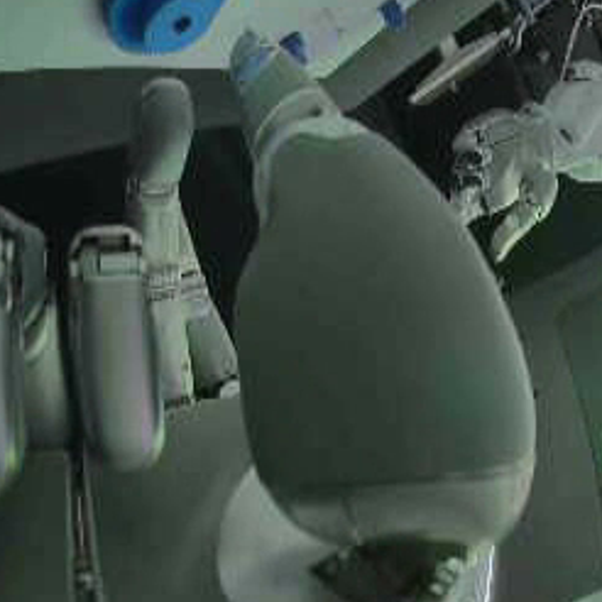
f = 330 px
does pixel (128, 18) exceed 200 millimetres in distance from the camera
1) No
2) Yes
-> 1
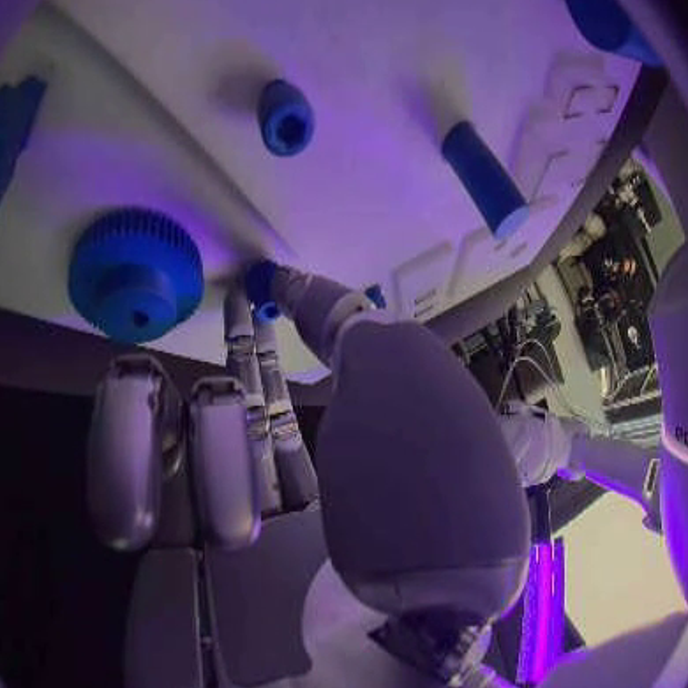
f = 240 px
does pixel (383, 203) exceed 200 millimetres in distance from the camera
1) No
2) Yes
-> 1
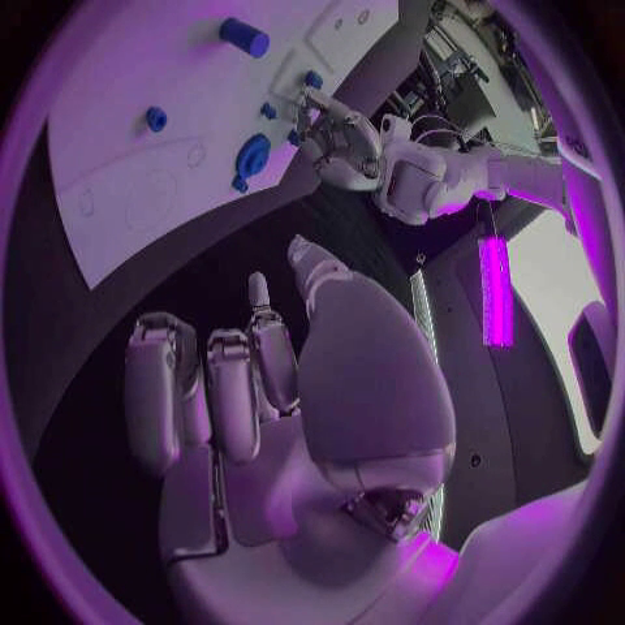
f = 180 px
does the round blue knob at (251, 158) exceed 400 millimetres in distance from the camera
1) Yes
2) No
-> 2
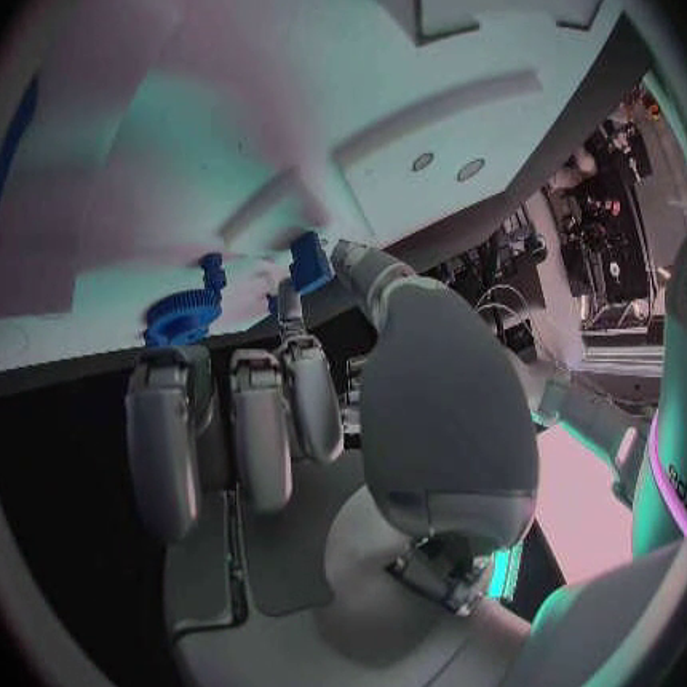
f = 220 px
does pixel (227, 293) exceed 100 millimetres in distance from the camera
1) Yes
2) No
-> 1
